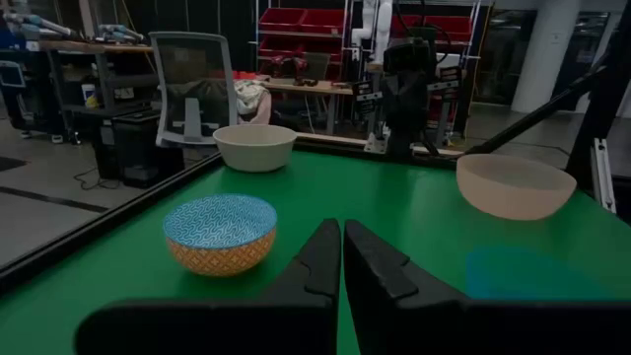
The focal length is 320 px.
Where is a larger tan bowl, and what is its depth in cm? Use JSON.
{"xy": [518, 188], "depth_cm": 48.0}
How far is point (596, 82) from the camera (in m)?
0.620
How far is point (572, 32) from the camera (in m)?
4.336
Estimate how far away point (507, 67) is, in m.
4.716
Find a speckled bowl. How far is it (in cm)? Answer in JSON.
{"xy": [220, 228], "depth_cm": 37.1}
